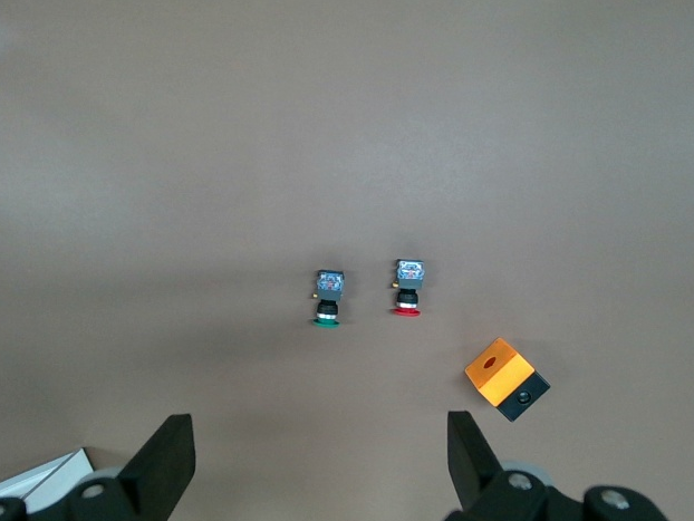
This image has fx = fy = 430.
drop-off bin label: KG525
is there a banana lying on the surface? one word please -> no
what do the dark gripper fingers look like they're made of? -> probably black plastic
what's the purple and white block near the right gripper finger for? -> i can't tell what it's for, but that block is orange and black, not purple and white.
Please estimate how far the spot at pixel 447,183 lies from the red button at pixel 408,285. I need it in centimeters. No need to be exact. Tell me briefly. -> I'd say 15 cm.
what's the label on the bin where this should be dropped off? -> the drop-off bin's label is KG525.
